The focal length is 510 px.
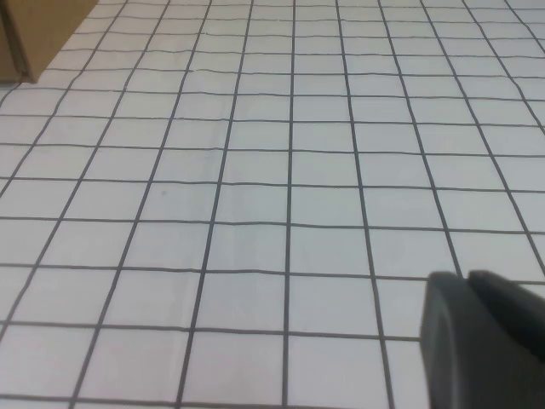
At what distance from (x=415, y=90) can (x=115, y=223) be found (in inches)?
10.60

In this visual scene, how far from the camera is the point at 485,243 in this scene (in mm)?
303

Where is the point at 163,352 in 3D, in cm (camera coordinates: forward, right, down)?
(25.2, -5.0, 7.0)

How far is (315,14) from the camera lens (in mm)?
558

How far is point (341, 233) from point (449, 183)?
8.9 cm

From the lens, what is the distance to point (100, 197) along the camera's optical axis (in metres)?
0.340

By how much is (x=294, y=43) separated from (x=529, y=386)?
0.474 meters

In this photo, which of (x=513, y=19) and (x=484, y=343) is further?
(x=513, y=19)

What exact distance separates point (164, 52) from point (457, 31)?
0.290 meters

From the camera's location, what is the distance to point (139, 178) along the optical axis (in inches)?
13.95

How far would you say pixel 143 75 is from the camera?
463 millimetres

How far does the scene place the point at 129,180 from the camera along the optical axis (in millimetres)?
353

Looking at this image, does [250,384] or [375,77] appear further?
[375,77]

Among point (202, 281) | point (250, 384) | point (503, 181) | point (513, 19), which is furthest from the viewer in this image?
point (513, 19)

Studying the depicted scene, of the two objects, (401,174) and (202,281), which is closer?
(202,281)

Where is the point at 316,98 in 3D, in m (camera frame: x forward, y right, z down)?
(0.429, 0.042, -0.093)

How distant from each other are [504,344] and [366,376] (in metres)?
0.168

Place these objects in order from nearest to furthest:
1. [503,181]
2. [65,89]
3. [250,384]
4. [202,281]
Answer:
[250,384], [202,281], [503,181], [65,89]

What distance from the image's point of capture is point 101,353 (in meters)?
0.253

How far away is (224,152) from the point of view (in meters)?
0.375

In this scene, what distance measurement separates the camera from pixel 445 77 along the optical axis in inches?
17.75

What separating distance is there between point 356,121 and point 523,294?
0.314 metres

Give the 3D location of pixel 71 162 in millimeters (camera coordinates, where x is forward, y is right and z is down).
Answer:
(369, -138, -34)
